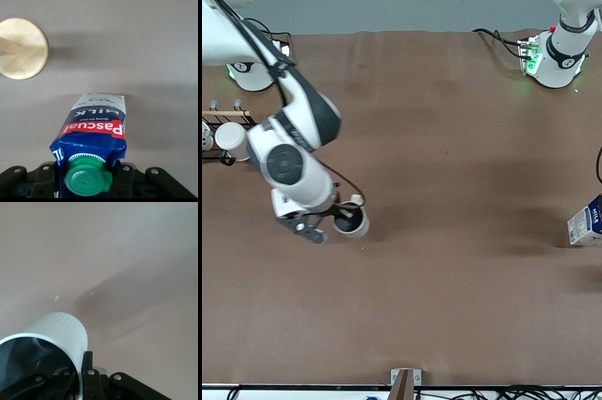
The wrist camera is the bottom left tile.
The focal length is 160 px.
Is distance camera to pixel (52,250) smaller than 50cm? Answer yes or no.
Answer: Yes.
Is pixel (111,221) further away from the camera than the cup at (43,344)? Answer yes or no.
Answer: Yes.
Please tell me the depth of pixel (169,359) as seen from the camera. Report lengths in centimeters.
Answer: 31.4cm.
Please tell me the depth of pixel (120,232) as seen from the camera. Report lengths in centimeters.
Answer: 26.3cm.
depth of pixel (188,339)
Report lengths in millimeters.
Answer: 305mm.
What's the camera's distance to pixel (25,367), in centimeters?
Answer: 17.2cm.
